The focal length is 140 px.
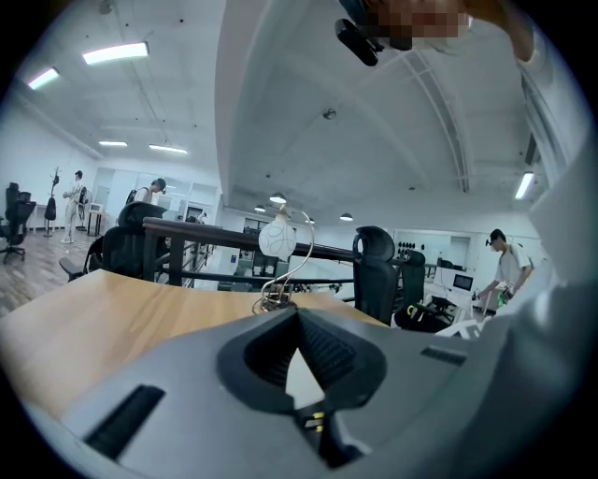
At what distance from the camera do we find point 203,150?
3.287 metres

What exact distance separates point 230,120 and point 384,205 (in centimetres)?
598.7

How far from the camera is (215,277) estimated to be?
646 millimetres

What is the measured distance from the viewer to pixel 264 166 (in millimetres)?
4067

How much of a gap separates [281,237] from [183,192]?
4960mm

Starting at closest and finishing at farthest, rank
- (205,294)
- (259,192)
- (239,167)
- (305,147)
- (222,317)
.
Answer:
(222,317) → (205,294) → (305,147) → (239,167) → (259,192)

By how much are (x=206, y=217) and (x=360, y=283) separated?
4.888 metres

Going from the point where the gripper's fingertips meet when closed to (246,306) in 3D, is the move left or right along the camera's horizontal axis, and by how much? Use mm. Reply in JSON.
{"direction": "left", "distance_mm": 206}

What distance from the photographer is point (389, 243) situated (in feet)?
1.822

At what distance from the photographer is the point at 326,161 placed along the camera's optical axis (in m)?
3.583

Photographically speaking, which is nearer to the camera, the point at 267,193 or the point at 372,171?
the point at 372,171

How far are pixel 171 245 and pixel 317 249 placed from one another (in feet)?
2.533

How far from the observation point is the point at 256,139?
3005 millimetres

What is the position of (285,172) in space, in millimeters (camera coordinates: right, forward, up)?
(-438, 4349, 2190)

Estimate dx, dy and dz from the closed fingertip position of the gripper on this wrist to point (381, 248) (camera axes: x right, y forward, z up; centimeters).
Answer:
(37.2, 48.0, 1.2)

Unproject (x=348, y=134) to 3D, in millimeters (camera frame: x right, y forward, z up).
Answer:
(1068, 2550, 2283)

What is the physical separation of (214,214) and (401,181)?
607.6 cm

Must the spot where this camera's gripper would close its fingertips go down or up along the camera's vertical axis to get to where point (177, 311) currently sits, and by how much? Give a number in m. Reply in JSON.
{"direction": "down", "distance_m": 0.167}

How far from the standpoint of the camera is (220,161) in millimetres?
2114

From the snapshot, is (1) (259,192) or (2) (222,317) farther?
(1) (259,192)

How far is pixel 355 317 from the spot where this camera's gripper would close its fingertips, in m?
0.562

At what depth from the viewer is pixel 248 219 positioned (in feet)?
22.451

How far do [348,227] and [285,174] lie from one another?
4.066 meters

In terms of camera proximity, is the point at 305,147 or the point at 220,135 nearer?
the point at 220,135

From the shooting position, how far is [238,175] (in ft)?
15.107

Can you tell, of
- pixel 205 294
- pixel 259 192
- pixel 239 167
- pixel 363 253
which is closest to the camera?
pixel 205 294

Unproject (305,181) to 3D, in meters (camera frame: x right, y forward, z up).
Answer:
(0.220, 4.735, 2.053)
